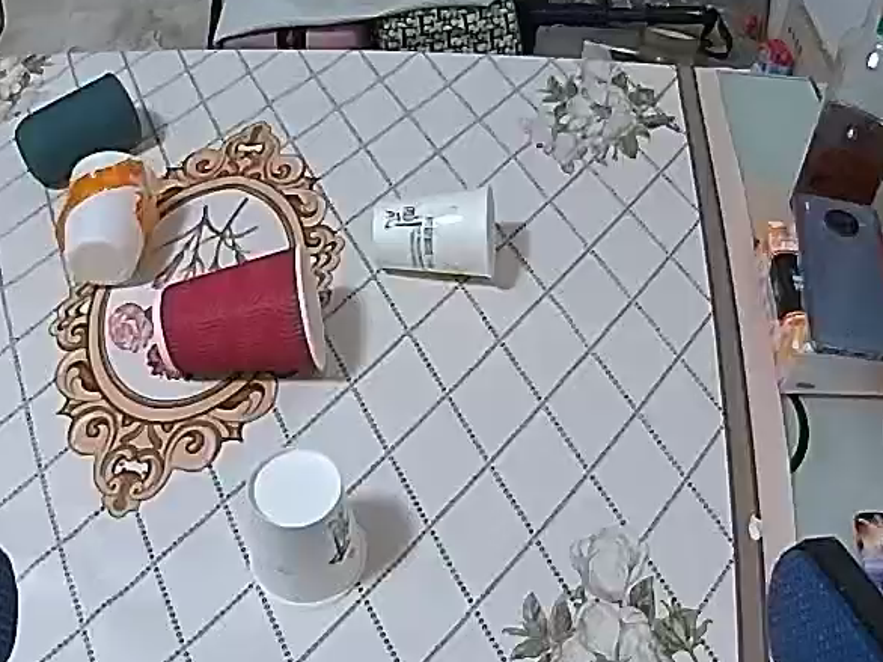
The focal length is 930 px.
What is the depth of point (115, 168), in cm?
71.8
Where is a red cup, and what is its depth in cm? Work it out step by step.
Location: (241, 320)
Endpoints: (222, 267), (245, 374)
Size in the image = √((245 − 222)² + (374 − 267)²) = 109 px
True size ≈ 7.5 cm
Distance = focal length × true size ÷ size in the image = 930 × 7.5 ÷ 109 = 64.0 cm
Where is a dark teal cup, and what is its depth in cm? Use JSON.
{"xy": [80, 127], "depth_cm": 79.4}
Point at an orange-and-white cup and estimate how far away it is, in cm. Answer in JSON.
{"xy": [106, 217], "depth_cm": 69.5}
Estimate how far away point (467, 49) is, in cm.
145.0
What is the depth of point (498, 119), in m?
0.865
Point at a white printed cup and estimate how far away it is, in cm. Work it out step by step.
Location: (434, 232)
Endpoints: (369, 231), (494, 231)
Size in the image = 494 − 369 = 125 px
True size ≈ 9.4 cm
Distance = focal length × true size ÷ size in the image = 930 × 9.4 ÷ 125 = 69.9 cm
